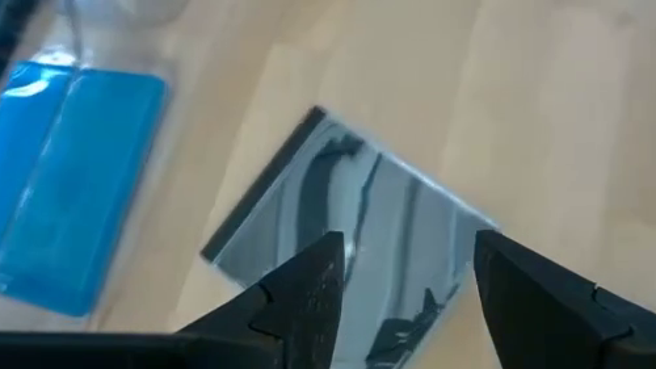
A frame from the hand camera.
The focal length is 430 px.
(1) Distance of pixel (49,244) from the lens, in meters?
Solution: 0.311 meters.
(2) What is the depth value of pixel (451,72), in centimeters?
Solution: 27.3 centimeters.
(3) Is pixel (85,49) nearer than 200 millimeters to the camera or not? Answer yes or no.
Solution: No.
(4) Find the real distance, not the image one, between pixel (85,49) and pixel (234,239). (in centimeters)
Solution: 22.4 centimeters.
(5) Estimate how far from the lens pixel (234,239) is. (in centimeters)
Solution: 28.3 centimeters.
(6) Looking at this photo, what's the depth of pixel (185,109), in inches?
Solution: 12.8 inches.
